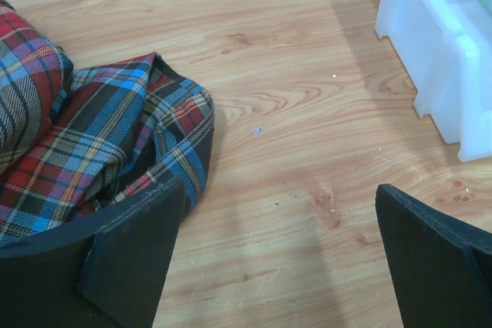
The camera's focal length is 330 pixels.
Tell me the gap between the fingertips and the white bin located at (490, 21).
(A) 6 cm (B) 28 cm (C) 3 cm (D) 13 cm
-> B
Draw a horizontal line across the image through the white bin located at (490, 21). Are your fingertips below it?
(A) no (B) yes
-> B
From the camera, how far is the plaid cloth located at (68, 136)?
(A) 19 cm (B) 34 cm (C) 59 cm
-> A
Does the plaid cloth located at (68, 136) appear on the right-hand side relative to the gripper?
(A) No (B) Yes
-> A
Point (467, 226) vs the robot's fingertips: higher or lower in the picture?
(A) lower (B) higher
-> A
